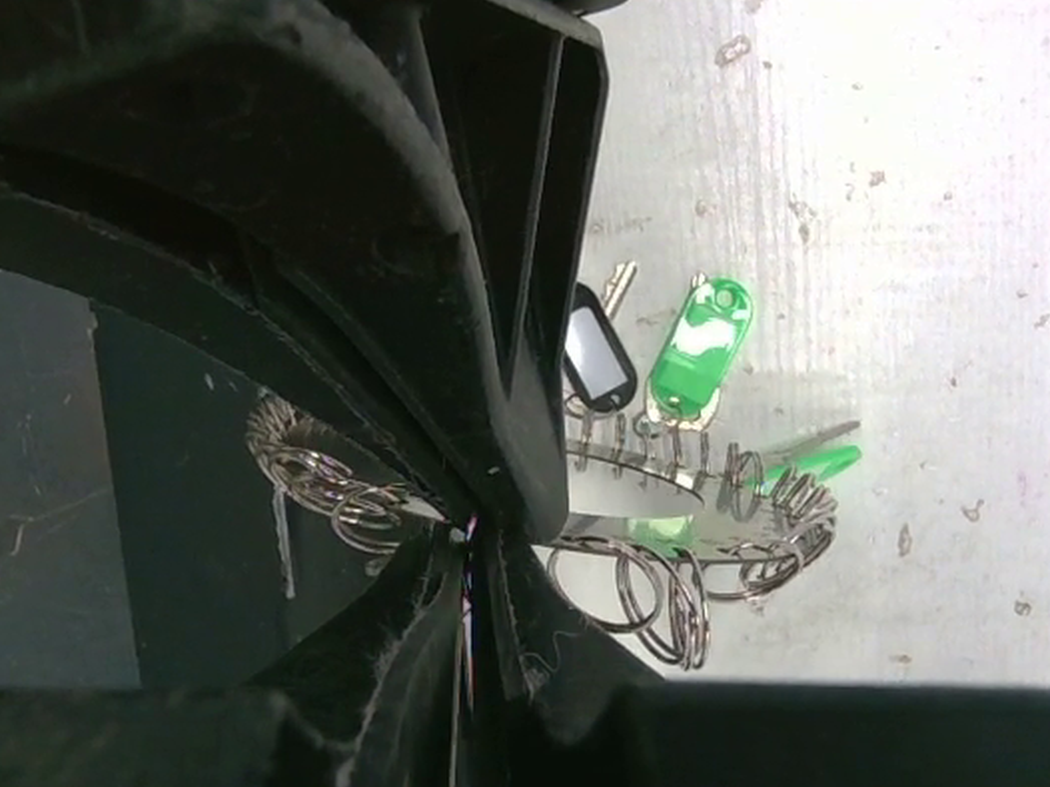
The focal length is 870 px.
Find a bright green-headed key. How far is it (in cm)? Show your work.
Position in the image: (715, 318)
Opposite edges: (664, 417), (734, 283)
Apparent span = √((734 - 664)² + (417 - 283)²) = 151 px
Actual span ≈ 5.1 cm
Distance = focal length · actual span / apparent span = 870 · 5.1 / 151 = 29.4 cm
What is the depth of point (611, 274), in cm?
30.1
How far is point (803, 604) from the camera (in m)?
0.305
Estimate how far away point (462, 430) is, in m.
0.114
